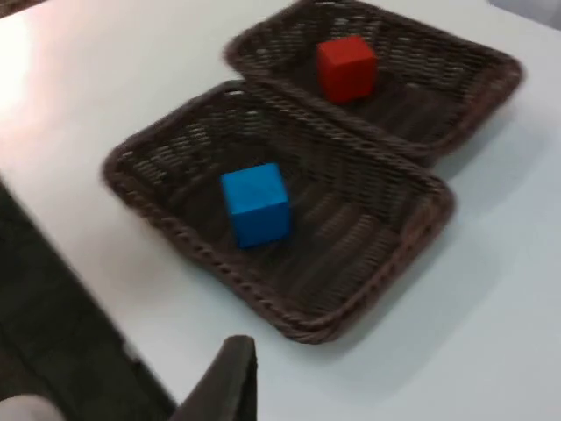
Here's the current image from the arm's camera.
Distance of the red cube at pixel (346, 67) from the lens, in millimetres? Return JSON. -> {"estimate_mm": 570}
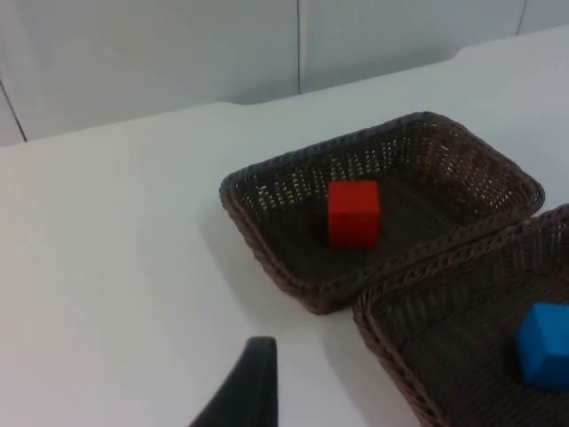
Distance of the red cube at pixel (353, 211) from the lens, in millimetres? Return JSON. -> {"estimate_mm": 522}
